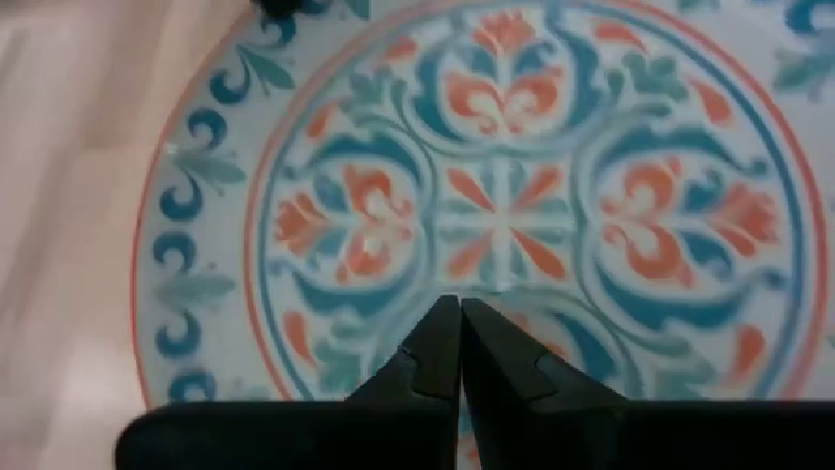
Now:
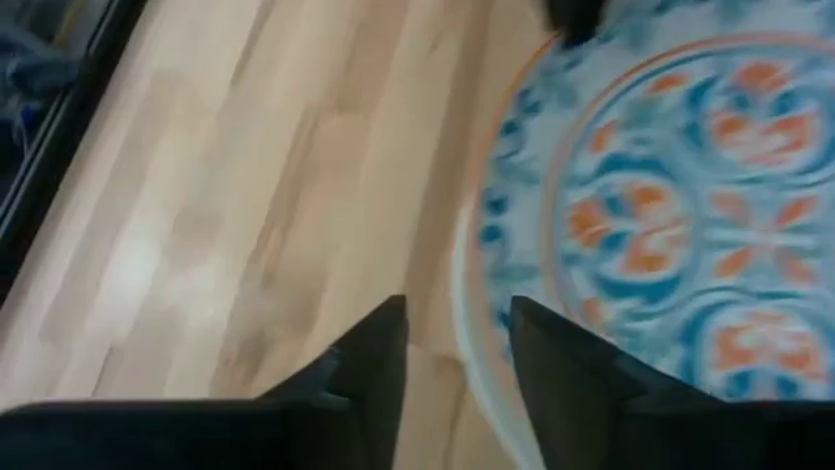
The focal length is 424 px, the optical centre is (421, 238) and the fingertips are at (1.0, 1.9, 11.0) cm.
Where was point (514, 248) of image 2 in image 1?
[202, 260]
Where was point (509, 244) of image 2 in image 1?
[196, 255]
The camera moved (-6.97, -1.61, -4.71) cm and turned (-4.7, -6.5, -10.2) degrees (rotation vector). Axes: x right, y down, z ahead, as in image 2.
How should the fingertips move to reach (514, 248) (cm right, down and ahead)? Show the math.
Match in image 1: (202, 260)
Lens distortion: small
Corrected for the turn = (202, 260) rotated by (4.7, 6.5, 10.2) degrees = (262, 192)
Shift in x = 262 − 514 = -252 px
Pixels from centre = 262 − 421 = -159 px
Depth = (focal length × move right − pixels from centre × move ahead) / shift = (424 × (-6.97) − (-159) × (-4.71)) / (-252) = (-2955.28 − 748.89) / (-252) = -3704.17 / (-252) = 14.7 cm
Right of the camera = (x − centre x) × depth / focal length = (514 − 421) × 14.7 / 424 = 3.2 cm
Down from the camera = (y − centre y) × depth / focal length = (248 − 238) × 14.7 / 424 = 0.3 cm
From the fingertips = (right, down, depth) − fingertips = (3.2, 0.3, 14.7) − (1.0, 1.9, 11.0) = (2.2, -1.6, 3.7) cm
Between the fingers? no
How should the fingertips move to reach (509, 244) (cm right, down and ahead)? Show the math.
Match in image 1: (196, 255)
Lens distortion: small
Corrected for the turn = (196, 255) rotated by (4.7, 6.5, 10.2) degrees = (257, 186)
Shift in x = 257 − 509 = -252 px
Pixels from centre = 257 − 421 = -164 px
Depth = (focal length × move right − pixels from centre × move ahead) / shift = (424 × (-6.97) − (-164) × (-4.71)) / (-252) = (-2955.28 − 772.44) / (-252) = -3727.72 / (-252) = 14.8 cm
Right of the camera = (x − centre x) × depth / focal length = (509 − 421) × 14.8 / 424 = 3.1 cm
Down from the camera = (y − centre y) × depth / focal length = (244 − 238) × 14.8 / 424 = 0.2 cm
From the fingertips = (right, down, depth) − fingertips = (3.1, 0.2, 14.8) − (1.0, 1.9, 11.0) = (2.1, -1.7, 3.8) cm
Between the fingers? no
